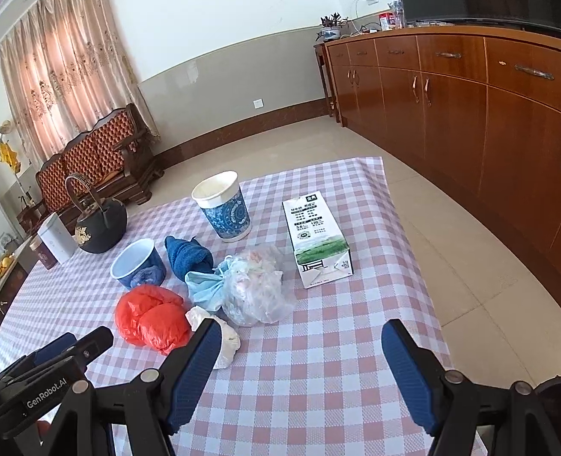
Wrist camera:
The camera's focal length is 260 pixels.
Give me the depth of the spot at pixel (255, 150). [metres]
~2.15 m
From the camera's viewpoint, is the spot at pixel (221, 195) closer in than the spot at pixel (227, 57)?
yes
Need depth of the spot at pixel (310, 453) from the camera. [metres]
~0.14 m
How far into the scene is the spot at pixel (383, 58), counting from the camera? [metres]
~1.09 m
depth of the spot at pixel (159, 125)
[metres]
~2.33 m
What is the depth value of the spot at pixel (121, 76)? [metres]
~1.90 m
